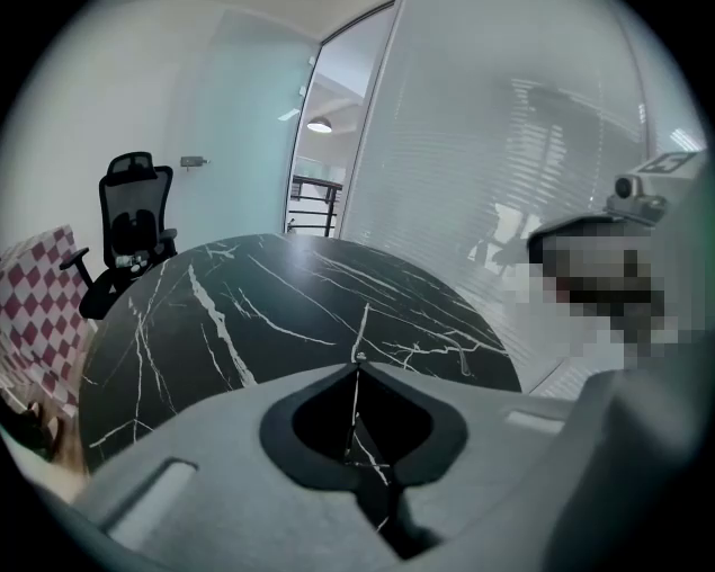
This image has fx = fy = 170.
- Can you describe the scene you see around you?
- I'm in a bright room with pale walls and glass panels, facing a dark tabletop with white veins. A mesh-backed office chair and something with a red and white checkered pattern are on the left. Through a gap between the panels I can see a railing and a hanging lamp, and a person with a blurred face is on the right wearing a device with a camera on their head.
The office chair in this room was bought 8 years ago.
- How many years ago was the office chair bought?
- The office chair was bought 8 years ago.
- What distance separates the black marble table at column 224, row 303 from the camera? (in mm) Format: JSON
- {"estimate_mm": 240}
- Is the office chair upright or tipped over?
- Upright.
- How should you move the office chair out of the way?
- Push it gently by its backrest.
